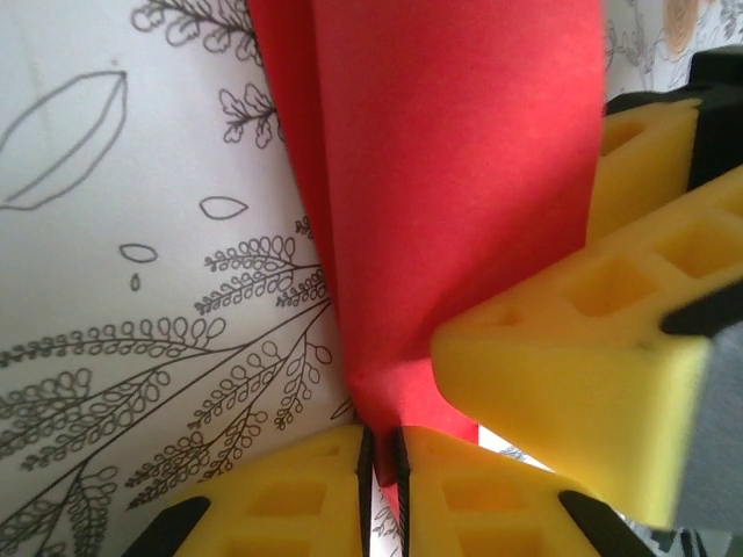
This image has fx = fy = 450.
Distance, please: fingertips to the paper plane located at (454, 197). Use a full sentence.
From the end effector fingertips to the paper plane located at (454, 197) it is 5.4 centimeters.
